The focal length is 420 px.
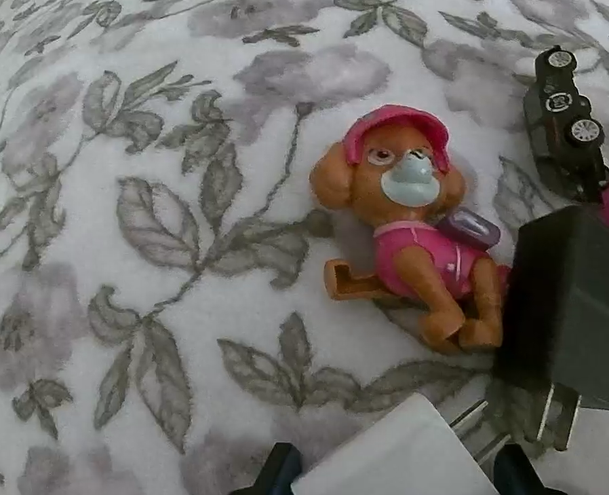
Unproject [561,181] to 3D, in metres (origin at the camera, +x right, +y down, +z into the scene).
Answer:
(0.090, -0.029, 0.130)

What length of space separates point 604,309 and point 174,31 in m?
0.25

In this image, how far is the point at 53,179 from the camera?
181 mm

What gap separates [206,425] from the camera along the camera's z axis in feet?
0.41

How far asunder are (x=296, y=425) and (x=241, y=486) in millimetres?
27

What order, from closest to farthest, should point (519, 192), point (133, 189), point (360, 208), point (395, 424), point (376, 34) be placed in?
point (395, 424), point (360, 208), point (519, 192), point (133, 189), point (376, 34)

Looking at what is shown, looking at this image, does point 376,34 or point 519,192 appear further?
point 376,34

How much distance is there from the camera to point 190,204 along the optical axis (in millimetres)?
159

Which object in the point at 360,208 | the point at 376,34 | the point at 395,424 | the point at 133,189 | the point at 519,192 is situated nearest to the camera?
the point at 395,424

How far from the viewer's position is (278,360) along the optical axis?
0.427ft

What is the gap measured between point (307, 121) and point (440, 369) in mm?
111

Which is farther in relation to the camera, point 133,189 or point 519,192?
point 133,189

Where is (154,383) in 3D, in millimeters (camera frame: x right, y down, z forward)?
(-53, 43, 132)

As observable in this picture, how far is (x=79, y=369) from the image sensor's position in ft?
0.46

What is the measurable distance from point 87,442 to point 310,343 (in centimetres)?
9.2

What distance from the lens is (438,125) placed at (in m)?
0.12

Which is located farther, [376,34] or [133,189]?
[376,34]

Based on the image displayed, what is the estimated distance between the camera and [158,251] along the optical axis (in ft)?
0.50

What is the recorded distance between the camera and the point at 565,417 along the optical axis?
0.313ft

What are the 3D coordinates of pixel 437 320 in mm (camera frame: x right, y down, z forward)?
(34, 19, 103)

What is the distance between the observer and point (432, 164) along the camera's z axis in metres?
0.12

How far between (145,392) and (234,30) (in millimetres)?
182
